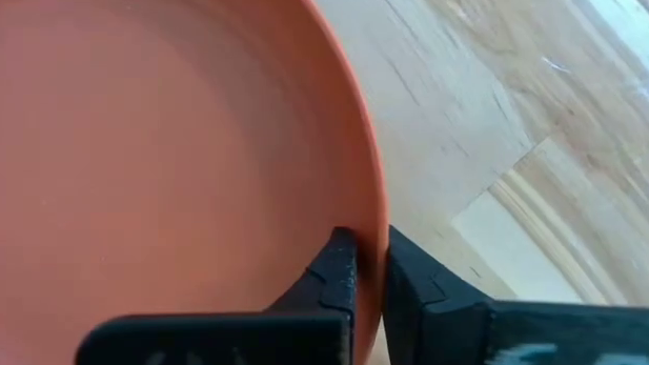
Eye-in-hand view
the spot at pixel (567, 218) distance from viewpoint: 4.5 in
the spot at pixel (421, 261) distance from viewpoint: 3.1 in
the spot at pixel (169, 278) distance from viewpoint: 4.8 in
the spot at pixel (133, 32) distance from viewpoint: 4.4 in
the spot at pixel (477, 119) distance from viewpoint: 4.4 in
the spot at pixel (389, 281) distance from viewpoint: 3.5 in
